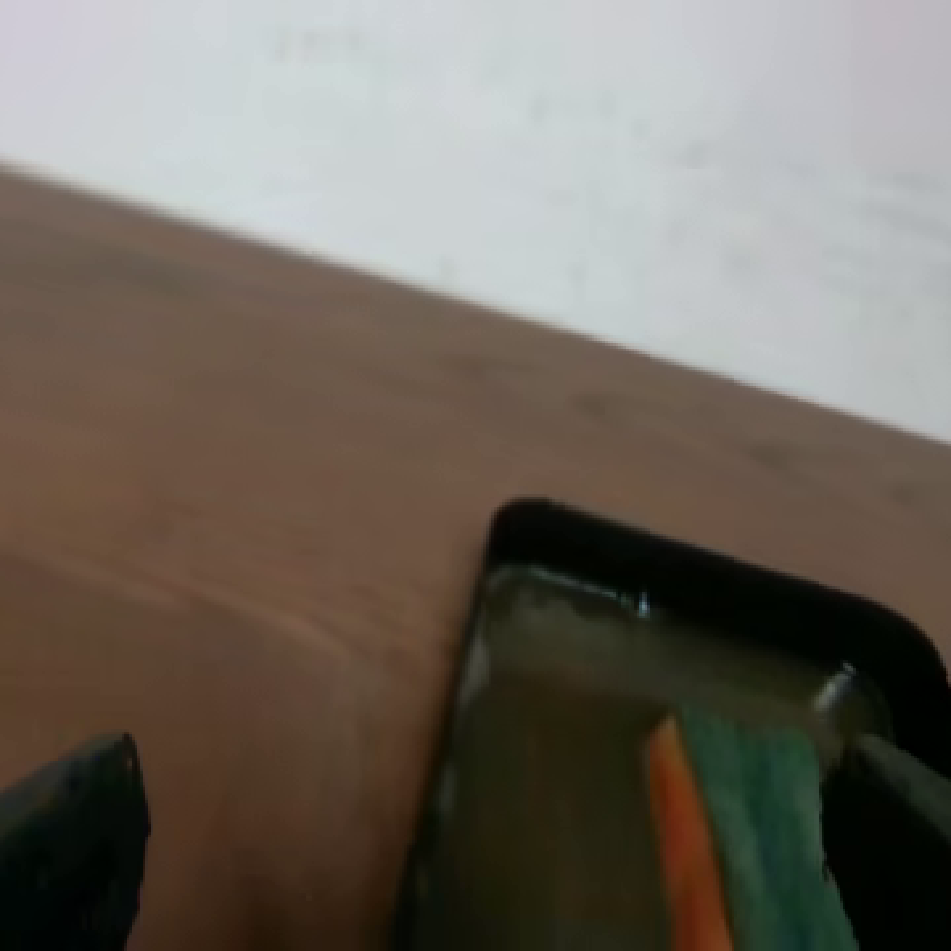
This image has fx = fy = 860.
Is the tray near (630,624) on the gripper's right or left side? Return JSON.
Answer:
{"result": "right"}
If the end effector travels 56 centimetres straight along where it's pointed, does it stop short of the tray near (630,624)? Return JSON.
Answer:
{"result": false}
